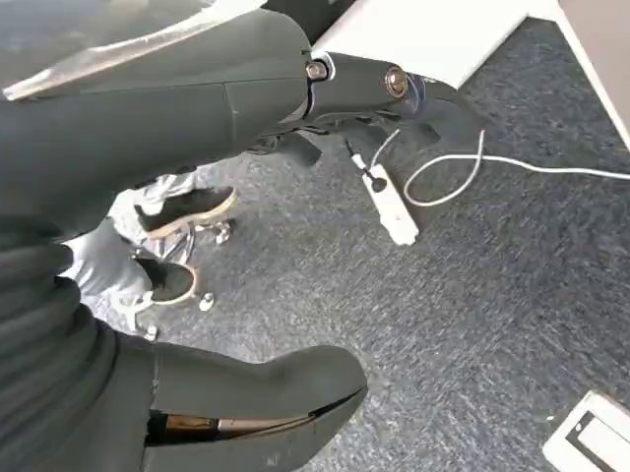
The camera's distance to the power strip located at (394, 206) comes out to 31.3in.
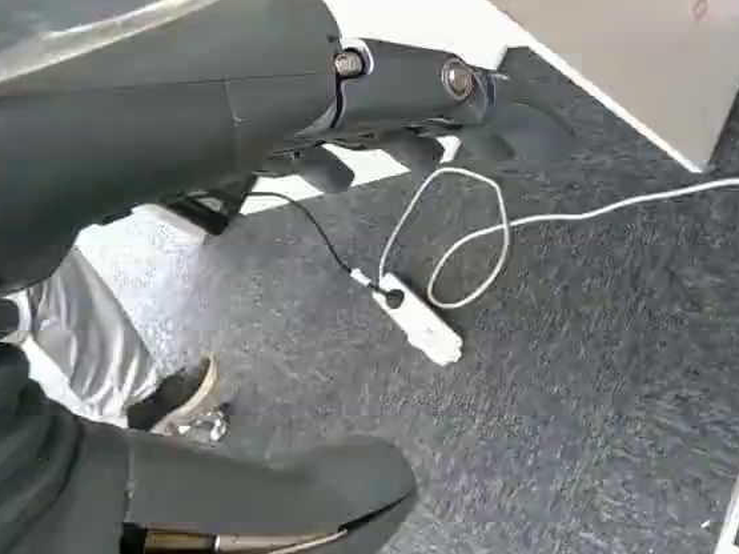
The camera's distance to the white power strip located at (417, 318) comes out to 32.7in.
